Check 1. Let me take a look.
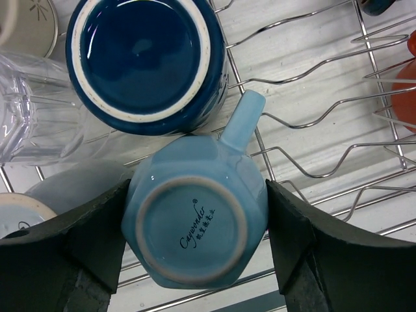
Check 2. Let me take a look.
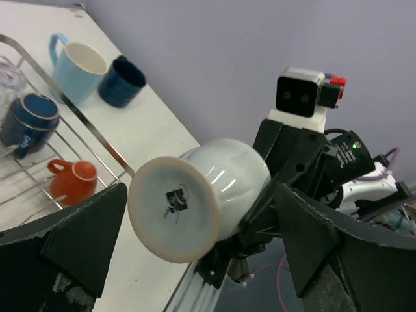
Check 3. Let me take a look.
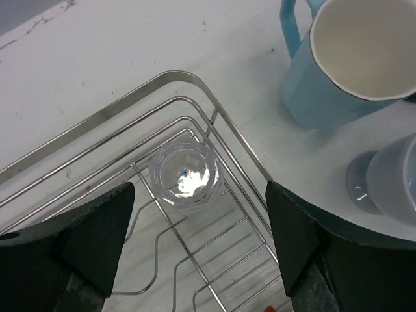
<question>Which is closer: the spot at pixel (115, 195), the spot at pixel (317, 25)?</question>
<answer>The spot at pixel (115, 195)</answer>
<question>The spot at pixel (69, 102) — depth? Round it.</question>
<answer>27 cm</answer>
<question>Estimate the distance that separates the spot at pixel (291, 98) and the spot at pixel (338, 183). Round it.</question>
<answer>10 cm</answer>
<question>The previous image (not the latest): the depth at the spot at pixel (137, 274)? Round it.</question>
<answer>44 cm</answer>
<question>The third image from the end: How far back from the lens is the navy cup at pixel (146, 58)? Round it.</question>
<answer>12 cm</answer>
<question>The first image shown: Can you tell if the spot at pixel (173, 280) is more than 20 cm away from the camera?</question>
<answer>No</answer>
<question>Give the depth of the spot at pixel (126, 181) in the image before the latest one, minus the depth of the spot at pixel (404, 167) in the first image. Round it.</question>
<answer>29 cm</answer>
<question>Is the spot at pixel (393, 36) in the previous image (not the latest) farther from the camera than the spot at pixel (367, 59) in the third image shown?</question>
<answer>Yes</answer>
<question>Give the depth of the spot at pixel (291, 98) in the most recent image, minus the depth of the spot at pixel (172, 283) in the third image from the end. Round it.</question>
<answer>12 cm</answer>
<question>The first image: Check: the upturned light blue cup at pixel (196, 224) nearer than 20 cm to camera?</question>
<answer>Yes</answer>
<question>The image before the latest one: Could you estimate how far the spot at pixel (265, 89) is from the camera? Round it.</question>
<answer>73 cm</answer>
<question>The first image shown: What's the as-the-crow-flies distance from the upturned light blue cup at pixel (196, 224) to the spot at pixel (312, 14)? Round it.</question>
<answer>22 cm</answer>
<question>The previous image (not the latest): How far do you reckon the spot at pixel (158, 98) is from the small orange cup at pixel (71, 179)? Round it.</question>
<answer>47 cm</answer>
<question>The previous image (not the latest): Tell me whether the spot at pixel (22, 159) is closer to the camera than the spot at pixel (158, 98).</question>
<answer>Yes</answer>
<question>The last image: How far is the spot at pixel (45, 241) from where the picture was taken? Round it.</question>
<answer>8 cm</answer>
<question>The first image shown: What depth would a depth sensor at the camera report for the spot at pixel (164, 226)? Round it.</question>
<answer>11 cm</answer>
